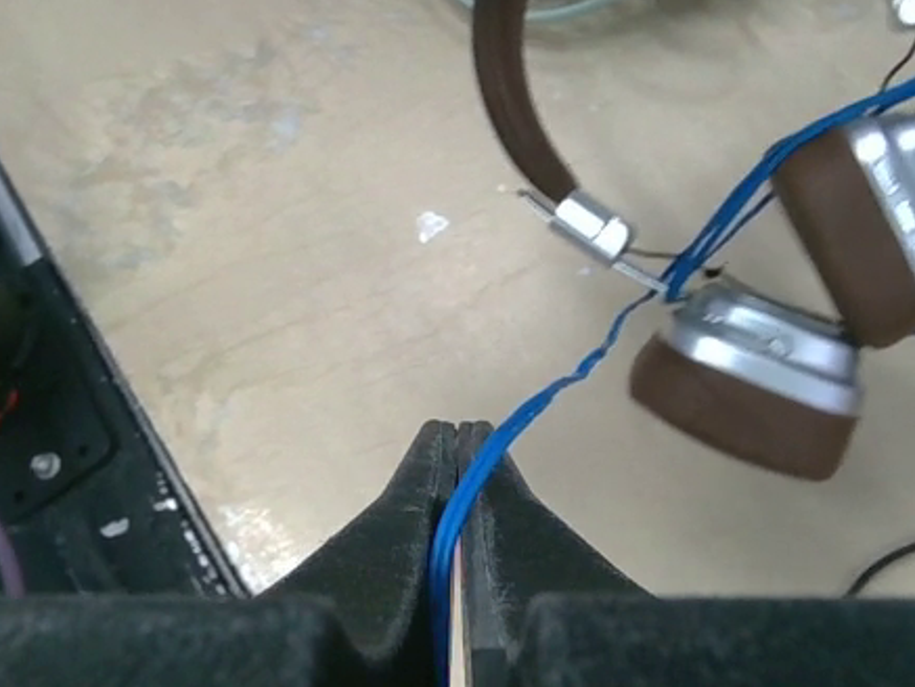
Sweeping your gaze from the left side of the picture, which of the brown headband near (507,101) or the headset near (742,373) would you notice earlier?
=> the brown headband
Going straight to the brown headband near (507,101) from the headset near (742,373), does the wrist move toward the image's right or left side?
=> left
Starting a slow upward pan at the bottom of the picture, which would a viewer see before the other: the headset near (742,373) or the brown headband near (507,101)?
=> the headset
